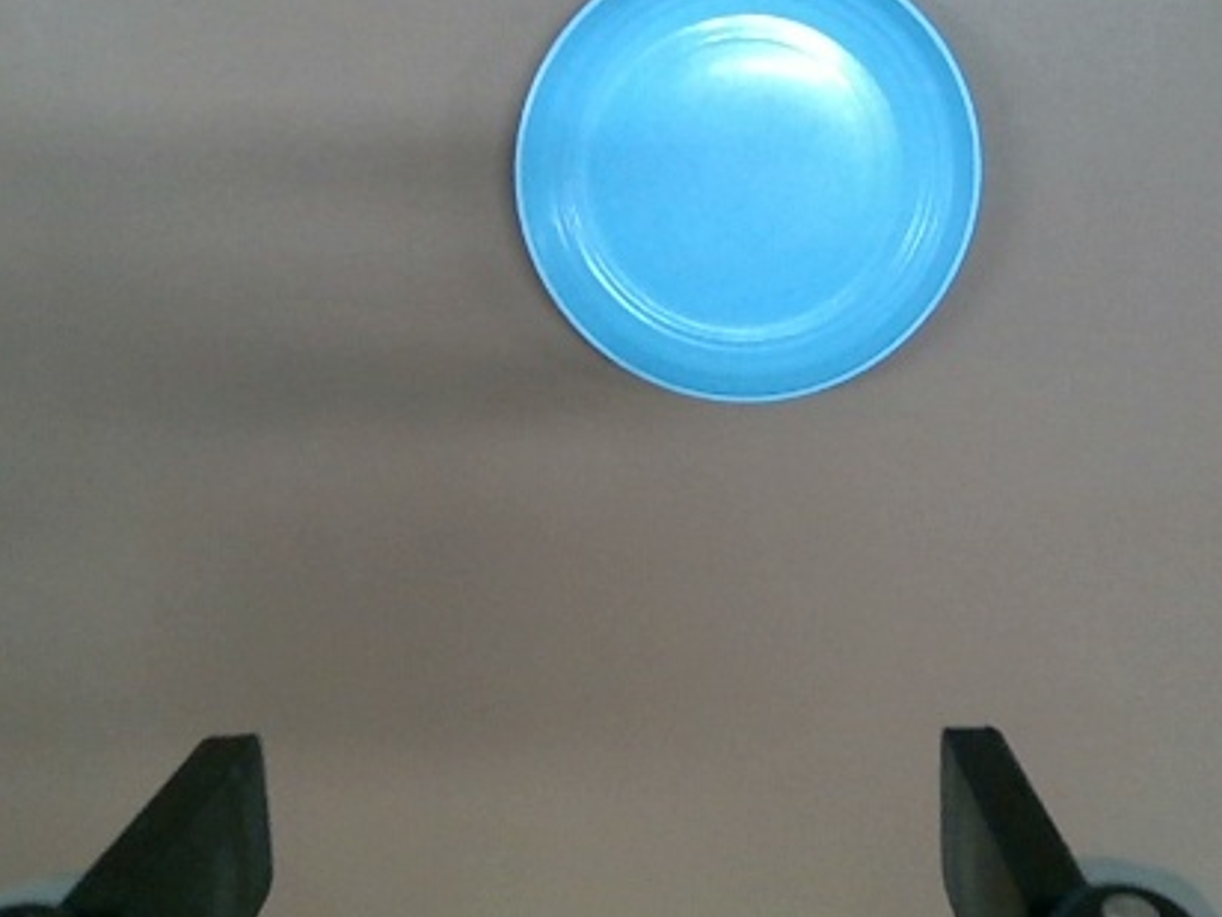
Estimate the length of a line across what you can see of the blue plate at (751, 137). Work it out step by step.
True size ≈ 19.6 cm
Opposite edges: (517, 170), (980, 170)
Size in the image = 980 - 517 = 463 px
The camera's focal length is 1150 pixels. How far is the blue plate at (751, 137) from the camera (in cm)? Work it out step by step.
Depth = focal length * true size / size in the image = 1150 * 19.6 / 463 = 48.7 cm
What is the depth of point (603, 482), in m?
0.551
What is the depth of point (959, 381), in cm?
53.0
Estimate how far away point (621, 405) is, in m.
0.540
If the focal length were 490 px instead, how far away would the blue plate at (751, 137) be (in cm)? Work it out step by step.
Depth = focal length * true size / size in the image = 490 * 19.6 / 463 = 20.7 cm
